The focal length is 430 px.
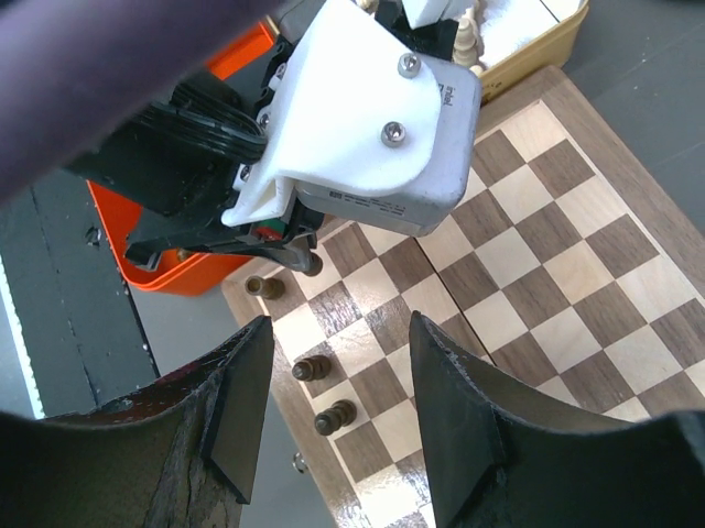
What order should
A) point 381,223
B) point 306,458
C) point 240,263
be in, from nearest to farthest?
point 381,223
point 306,458
point 240,263

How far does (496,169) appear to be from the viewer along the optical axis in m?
0.289

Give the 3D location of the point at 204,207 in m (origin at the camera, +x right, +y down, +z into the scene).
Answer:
(-0.050, -0.020, 0.146)

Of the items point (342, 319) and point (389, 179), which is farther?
point (342, 319)

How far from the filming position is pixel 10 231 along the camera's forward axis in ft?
1.382

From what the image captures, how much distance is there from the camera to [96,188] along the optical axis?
13.40 inches

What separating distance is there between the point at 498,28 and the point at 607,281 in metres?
0.205

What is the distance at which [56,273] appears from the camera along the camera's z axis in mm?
400

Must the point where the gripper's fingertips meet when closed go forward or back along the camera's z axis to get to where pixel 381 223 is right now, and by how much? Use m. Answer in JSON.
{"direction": "back", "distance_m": 0.031}

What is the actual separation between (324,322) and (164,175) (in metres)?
0.180

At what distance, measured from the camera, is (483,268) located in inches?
11.07

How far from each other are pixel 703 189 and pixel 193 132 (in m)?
0.315

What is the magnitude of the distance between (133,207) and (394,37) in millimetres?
341

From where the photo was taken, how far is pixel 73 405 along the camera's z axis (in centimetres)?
37.2

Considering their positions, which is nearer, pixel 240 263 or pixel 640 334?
pixel 640 334

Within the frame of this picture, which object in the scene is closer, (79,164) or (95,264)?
(79,164)

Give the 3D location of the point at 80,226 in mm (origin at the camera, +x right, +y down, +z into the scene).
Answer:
(-256, -39, 403)

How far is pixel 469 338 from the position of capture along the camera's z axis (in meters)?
0.277

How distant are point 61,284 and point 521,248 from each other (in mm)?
399

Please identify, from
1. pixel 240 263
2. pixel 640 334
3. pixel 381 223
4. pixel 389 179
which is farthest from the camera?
pixel 240 263

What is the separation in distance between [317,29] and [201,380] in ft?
0.286

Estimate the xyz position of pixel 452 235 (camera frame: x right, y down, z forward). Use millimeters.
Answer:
(67, -21, 289)

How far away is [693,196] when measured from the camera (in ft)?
0.912

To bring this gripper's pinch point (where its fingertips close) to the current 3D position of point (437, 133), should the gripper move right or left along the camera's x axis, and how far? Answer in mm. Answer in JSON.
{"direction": "right", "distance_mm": 24}

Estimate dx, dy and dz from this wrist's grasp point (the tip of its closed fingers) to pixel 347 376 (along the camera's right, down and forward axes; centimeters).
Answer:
(0.0, 5.4, 14.5)

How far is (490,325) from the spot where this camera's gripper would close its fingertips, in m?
0.157

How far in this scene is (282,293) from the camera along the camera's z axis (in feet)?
1.035
